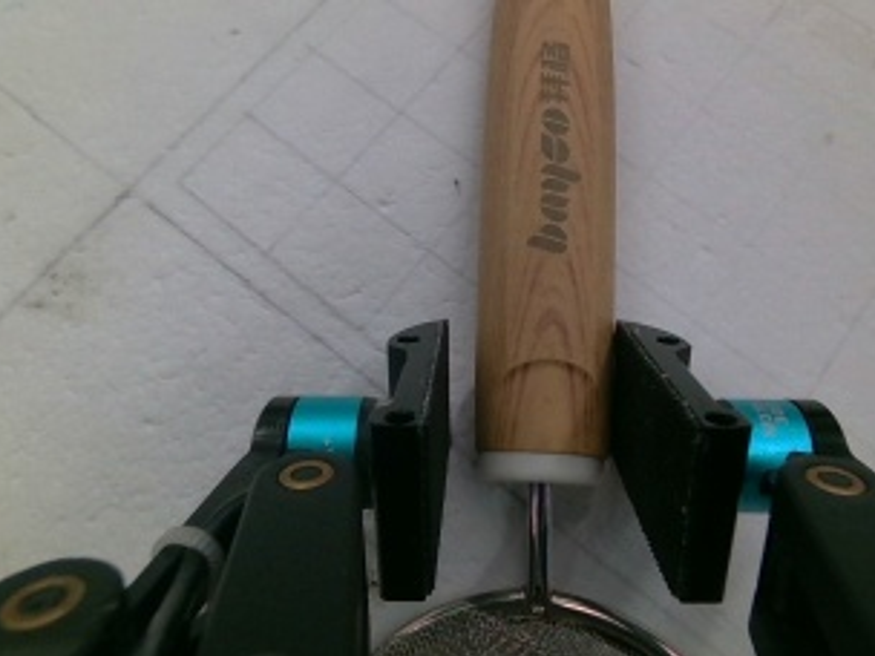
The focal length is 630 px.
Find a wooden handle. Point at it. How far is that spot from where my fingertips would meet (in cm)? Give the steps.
Where the fingertips would meet: at (525, 386), depth ≈ 11.4 cm
Wooden handle: at (551, 122), depth ≈ 10.9 cm
Forward = object depth − fingertip depth = 10.9 − 11.4 = -0.5 cm
Right of the fingertips ≈ 0.4 cm
Down from the fingertips ≈ -4.7 cm
Distance = √(forward² + right² + down²) = √((-0.5)² + 0.4² + (-4.7)²) = 4.7 cm
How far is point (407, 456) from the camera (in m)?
0.071
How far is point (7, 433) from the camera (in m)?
0.112
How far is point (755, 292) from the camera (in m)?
0.120
